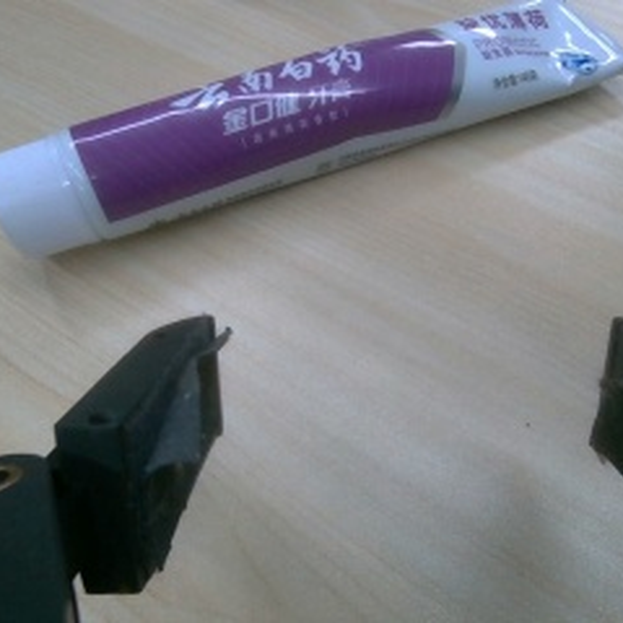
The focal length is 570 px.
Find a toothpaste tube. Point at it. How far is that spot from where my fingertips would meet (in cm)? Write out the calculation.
Where the fingertips would meet: pixel (401, 344), depth ~ 11.2 cm
Toothpaste tube: pixel (305, 110), depth ~ 15.1 cm
Forward = object depth - fingertip depth = 15.1 - 11.2 = 3.9 cm
Right of the fingertips ~ -2.3 cm
Down from the fingertips ~ -6.0 cm
Straight-line distance = sqrt(forward**2 + right**2 + down**2) = sqrt(3.9**2 + (-2.3)**2 + (-6.0)**2) = 7.5 cm
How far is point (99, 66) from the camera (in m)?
0.205
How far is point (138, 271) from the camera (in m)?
0.160
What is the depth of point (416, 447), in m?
0.134
